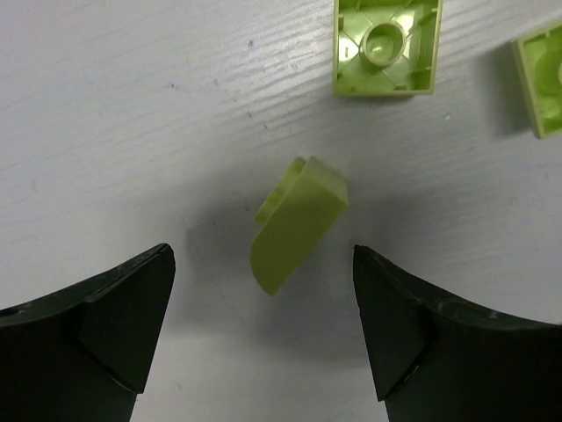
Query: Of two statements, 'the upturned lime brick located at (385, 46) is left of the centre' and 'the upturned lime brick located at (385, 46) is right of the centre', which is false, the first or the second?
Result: the first
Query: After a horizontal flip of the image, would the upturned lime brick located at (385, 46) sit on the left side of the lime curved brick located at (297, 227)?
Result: yes
